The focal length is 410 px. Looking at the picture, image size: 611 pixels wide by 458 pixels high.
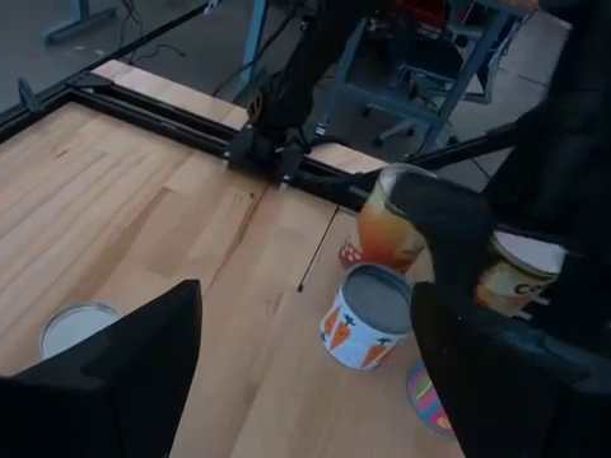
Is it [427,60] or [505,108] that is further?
[505,108]

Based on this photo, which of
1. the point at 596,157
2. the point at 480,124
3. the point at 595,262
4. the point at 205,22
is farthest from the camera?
the point at 205,22

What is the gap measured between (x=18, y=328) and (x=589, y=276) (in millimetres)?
512

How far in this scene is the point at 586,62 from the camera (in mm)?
221

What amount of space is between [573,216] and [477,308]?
17.3cm

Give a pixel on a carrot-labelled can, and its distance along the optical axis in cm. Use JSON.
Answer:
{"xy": [364, 316], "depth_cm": 30.1}

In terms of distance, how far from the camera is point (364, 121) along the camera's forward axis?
2.906 meters

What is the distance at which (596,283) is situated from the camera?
26.9 cm

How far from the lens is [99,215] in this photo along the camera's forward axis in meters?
0.555

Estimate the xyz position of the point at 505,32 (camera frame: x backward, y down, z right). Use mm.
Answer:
(-2220, -1026, 1041)

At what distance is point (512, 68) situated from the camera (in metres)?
3.524

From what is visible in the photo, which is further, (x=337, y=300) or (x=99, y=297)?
(x=99, y=297)

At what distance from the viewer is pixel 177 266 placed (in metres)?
0.535

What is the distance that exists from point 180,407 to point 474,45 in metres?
2.639

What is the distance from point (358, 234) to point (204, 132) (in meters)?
0.477

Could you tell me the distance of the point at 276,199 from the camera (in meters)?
0.690

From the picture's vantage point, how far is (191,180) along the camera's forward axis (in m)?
0.662

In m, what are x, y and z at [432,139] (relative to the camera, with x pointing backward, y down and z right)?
(-2.507, -0.533, 0.746)
